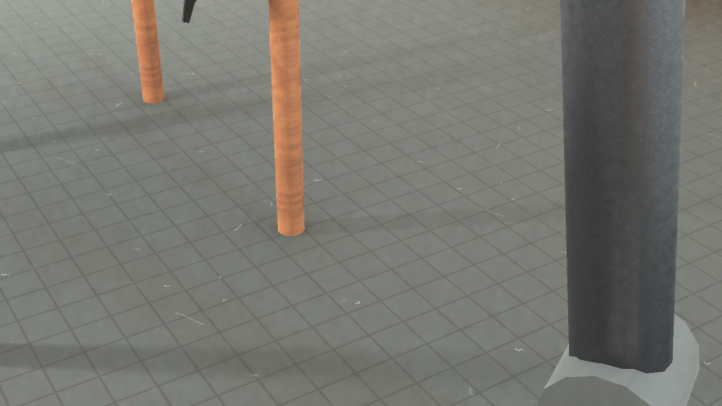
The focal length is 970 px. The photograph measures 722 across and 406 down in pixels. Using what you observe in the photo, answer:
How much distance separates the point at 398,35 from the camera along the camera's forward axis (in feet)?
4.932

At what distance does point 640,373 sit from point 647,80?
180mm

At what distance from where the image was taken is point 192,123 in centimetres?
123.8

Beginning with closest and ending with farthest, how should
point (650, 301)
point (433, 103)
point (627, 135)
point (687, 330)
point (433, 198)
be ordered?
point (627, 135), point (650, 301), point (687, 330), point (433, 198), point (433, 103)

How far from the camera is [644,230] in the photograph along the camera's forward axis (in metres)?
0.519

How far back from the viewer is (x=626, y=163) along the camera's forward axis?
1.642 feet

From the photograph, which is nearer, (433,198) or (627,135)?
(627,135)

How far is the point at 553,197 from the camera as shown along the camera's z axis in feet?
3.566

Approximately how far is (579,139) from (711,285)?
1.660 ft

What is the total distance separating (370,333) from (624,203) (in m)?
0.407

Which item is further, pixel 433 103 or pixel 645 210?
pixel 433 103

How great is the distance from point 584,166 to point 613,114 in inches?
1.41

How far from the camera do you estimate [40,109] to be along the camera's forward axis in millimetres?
1270

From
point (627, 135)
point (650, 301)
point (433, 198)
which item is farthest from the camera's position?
point (433, 198)

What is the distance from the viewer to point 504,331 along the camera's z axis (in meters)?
0.883

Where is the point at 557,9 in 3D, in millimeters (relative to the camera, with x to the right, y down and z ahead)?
(327, -323, 1612)

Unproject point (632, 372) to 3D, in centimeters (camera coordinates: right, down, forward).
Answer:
(15.6, 9.8, 55.8)

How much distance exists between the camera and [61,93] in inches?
51.70

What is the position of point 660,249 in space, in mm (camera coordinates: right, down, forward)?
(164, 25, 529)

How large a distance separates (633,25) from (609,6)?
15 mm

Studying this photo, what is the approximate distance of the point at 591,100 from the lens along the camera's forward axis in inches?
19.38

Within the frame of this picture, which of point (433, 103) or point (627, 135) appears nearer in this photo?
point (627, 135)

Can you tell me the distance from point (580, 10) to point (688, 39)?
1.110m
